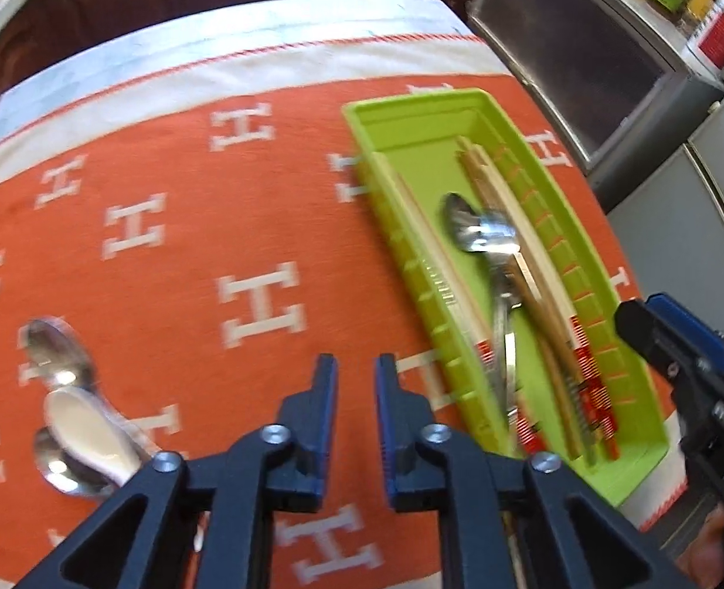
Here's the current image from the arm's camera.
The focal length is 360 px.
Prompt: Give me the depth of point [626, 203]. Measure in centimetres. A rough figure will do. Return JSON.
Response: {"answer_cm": 56}

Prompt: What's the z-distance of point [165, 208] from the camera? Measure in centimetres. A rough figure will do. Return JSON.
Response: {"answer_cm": 22}

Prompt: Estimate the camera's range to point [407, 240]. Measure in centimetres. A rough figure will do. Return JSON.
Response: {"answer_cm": 19}

